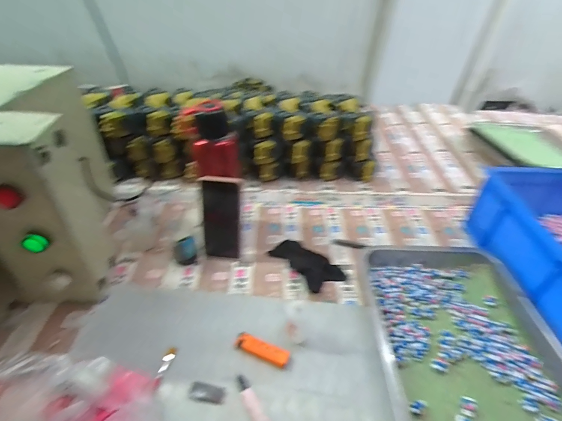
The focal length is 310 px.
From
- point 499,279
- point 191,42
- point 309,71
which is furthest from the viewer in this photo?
point 309,71

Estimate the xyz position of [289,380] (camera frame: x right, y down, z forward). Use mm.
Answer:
(12, 234, 424)

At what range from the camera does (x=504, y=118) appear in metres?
1.162

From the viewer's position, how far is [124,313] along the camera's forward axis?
1.593ft

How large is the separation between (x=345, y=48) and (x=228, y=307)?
205.4cm

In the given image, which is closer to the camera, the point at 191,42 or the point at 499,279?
the point at 499,279

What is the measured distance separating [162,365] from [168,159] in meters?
0.458

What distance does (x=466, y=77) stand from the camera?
74.52 inches

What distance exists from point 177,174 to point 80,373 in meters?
0.492

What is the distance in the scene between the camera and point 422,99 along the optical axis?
2.039 m

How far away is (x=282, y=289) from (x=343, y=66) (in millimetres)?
1974

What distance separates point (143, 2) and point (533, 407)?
1.496m

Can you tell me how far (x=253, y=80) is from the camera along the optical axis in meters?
1.903

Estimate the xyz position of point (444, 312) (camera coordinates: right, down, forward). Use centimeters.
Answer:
(27.0, 16.8, 51.0)

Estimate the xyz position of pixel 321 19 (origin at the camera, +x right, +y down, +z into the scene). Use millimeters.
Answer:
(253, -1188, 1909)

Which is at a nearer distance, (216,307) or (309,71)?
(216,307)

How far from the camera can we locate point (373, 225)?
0.681 metres

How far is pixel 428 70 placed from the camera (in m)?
1.937

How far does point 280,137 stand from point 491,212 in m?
0.460

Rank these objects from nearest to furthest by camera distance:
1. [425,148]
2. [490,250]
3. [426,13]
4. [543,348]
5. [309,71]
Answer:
[543,348]
[490,250]
[425,148]
[426,13]
[309,71]

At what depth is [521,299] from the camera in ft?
1.632

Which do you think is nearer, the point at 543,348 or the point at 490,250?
the point at 543,348

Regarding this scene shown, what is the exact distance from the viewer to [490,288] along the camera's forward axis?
54.5cm
